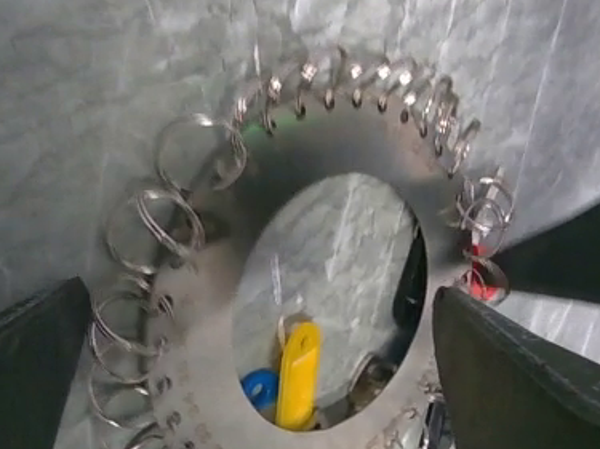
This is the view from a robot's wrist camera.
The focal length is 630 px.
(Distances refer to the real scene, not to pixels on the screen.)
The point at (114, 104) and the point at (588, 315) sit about 32 cm from each other.
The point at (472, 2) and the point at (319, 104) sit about 8 cm from each other.
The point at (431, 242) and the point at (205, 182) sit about 11 cm from each other.
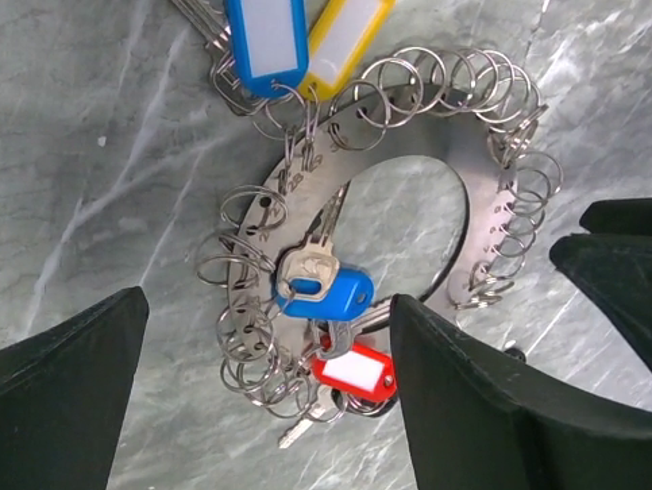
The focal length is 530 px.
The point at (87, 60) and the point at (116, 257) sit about 6 cm from each other.
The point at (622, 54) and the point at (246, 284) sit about 19 cm from each other.
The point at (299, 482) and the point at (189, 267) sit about 17 cm from each other.
